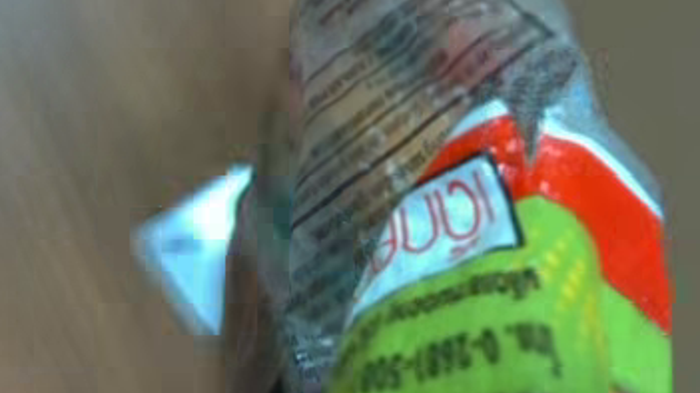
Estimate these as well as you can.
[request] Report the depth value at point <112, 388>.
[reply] ~356 mm
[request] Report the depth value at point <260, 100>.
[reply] ~458 mm
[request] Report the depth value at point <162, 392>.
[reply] ~373 mm
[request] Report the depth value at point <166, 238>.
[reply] ~351 mm
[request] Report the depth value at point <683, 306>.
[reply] ~382 mm
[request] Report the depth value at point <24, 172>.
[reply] ~347 mm
